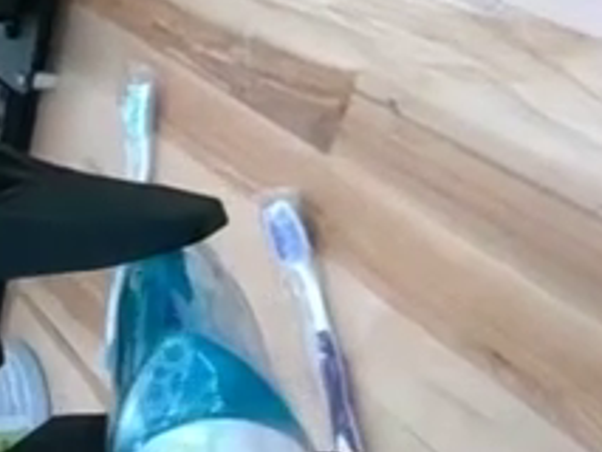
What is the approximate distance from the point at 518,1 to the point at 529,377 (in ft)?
0.464

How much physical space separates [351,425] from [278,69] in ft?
0.584

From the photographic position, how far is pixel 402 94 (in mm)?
418

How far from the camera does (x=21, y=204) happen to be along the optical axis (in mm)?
141

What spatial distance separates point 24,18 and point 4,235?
0.534 metres

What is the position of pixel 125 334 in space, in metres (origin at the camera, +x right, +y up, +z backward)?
(-0.023, -0.014, -0.119)

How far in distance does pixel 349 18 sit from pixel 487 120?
3.55 inches

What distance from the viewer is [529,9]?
0.375 m

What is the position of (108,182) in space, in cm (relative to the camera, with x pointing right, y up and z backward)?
(-3.2, 0.7, -15.0)

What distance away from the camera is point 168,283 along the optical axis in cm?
12.3

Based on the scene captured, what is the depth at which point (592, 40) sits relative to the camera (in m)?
0.358

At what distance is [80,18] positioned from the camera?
2.020 ft

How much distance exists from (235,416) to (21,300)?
649 millimetres

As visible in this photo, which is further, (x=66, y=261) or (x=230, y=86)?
(x=230, y=86)

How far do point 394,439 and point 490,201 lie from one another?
0.116 m

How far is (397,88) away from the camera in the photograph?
1.381 feet

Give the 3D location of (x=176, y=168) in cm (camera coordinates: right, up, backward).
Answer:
(-7.3, 3.4, -54.0)

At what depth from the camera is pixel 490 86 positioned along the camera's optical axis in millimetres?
387

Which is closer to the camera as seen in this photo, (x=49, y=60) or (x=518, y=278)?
(x=518, y=278)

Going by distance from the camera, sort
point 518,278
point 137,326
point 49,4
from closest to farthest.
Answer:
point 137,326, point 518,278, point 49,4

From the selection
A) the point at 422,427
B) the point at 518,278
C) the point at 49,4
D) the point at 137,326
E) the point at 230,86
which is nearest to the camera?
the point at 137,326

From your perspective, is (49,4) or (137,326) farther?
(49,4)

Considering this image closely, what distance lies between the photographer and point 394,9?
0.422m
